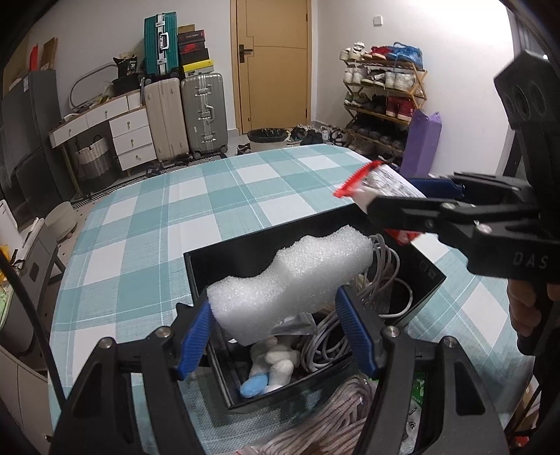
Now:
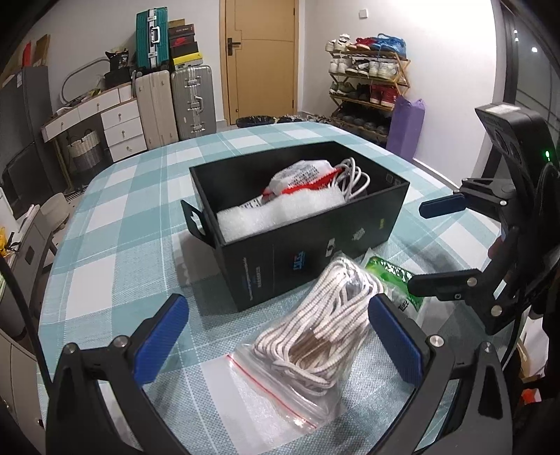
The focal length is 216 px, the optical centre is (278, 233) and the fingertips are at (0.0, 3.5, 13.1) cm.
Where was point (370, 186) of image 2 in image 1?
[399, 271]
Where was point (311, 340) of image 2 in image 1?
[317, 452]
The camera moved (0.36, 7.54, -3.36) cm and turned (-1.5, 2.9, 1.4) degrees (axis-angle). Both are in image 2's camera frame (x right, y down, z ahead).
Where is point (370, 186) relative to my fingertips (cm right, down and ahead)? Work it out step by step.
Match in image 1: (399, 271)
Lens distortion: too large to triangulate
Depth ≈ 21.4 cm
Right of the camera ≈ 9.9 cm
Down from the camera ≈ -5.1 cm
From the fingertips = (right, down, depth) − fingertips = (9.9, -5.1, 21.4) − (0.0, 3.5, 13.1) = (9.9, -8.6, 8.3) cm
Is that point where the fingertips would close? no
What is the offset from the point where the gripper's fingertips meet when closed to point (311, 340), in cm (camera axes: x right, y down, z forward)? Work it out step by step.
Match in image 1: (317, 452)
Lens distortion: too large to triangulate
Depth ≈ 12.2 cm
Right of the camera ≈ 2.1 cm
Down from the camera ≈ 6.7 cm
From the fingertips = (right, down, depth) − fingertips = (2.1, 6.7, 12.2) − (0.0, 3.5, 13.1) = (2.1, 3.2, -0.9) cm
Is that point where the fingertips would close? no
